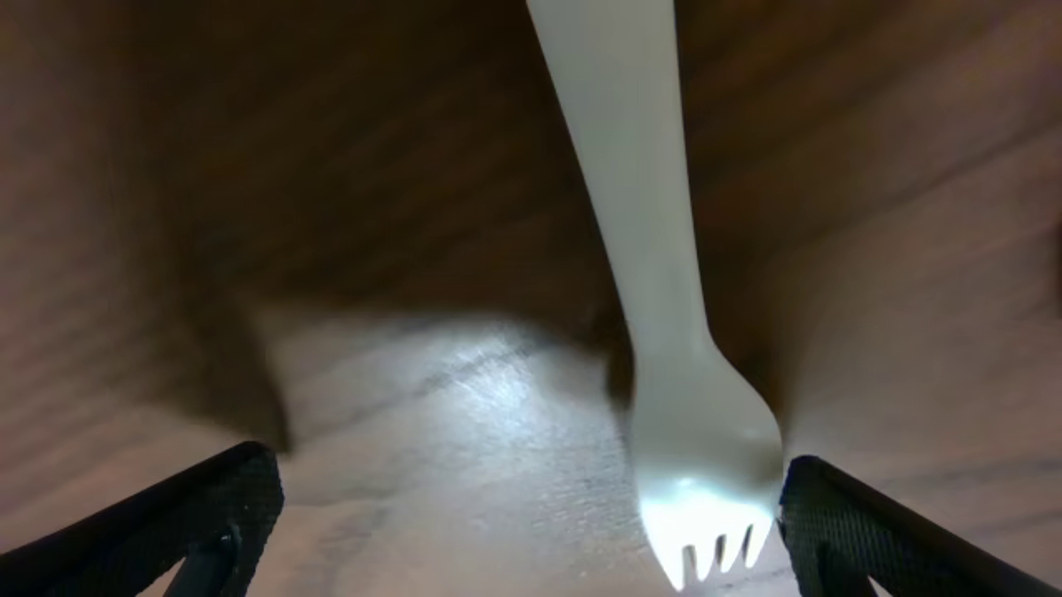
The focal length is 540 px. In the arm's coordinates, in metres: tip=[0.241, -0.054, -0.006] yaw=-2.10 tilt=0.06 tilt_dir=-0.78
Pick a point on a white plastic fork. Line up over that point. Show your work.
White plastic fork: at (706, 438)
Spot straight below the gripper: (524, 462)
Offset right in the picture ~ 0.031 m
Offset up in the picture ~ 0.010 m
Picture right, in the arm's axes = (cos(yaw), sin(yaw)) = (cos(-2.10), sin(-2.10)) = (-0.505, -0.863)
Picture up, in the arm's axes = (-sin(yaw), cos(yaw)) = (0.863, -0.505)
Move = offset right * picture right + offset up * picture up = 0.031 * (-0.505, -0.863) + 0.010 * (0.863, -0.505) = (-0.007, -0.032) m
Goal = tip + move = (0.241, -0.054) + (-0.007, -0.032) = (0.234, -0.086) m
Distance to move = sqrt((-0.007)**2 + (-0.032)**2) = 0.033 m
Lined up before the move (within 0.02 m)? 0.033 >= 0.02, so no
